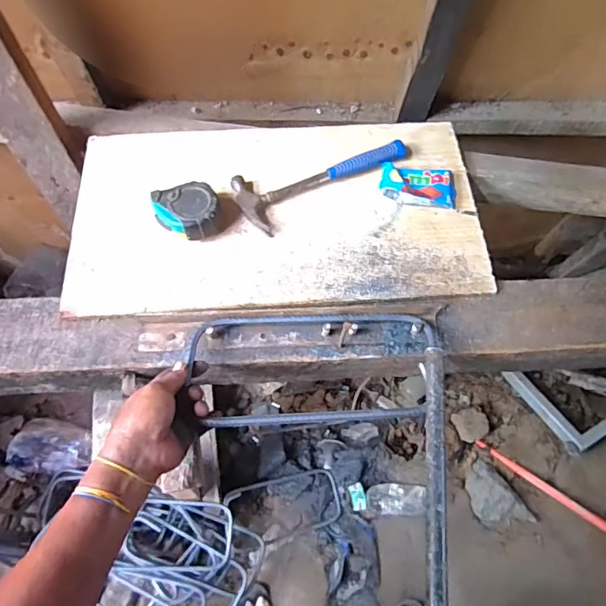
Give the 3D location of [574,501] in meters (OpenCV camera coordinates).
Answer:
(0.726, 0.528, 1.278)

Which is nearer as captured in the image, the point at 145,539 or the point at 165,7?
the point at 165,7

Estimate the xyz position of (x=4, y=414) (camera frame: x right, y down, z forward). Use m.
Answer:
(-0.807, 0.300, 1.334)

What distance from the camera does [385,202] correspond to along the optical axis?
0.689m

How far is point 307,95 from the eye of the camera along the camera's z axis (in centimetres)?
90.3

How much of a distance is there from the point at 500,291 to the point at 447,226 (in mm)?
117

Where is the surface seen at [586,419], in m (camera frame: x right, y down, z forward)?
(0.832, 0.340, 1.391)

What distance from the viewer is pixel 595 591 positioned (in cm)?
117.2

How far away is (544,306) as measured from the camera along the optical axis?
2.125 feet

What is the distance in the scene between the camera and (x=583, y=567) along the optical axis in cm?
124.8

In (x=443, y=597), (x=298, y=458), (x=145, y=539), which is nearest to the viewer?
(x=443, y=597)

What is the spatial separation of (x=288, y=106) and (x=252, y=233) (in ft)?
1.224

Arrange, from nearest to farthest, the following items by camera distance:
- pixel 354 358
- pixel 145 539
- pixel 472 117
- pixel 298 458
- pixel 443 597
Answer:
pixel 443 597
pixel 354 358
pixel 472 117
pixel 145 539
pixel 298 458

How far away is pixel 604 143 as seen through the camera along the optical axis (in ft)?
3.734

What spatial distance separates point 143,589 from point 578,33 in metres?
1.513

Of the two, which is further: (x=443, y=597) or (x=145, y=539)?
(x=145, y=539)

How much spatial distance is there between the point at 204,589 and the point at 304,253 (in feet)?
2.973

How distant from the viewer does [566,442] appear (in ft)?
4.308

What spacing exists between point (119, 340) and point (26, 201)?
81.7cm

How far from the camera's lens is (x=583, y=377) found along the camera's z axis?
53.60 inches

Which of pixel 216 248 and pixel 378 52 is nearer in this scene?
pixel 216 248

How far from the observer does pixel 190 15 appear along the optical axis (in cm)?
77.6

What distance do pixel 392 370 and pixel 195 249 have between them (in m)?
0.323
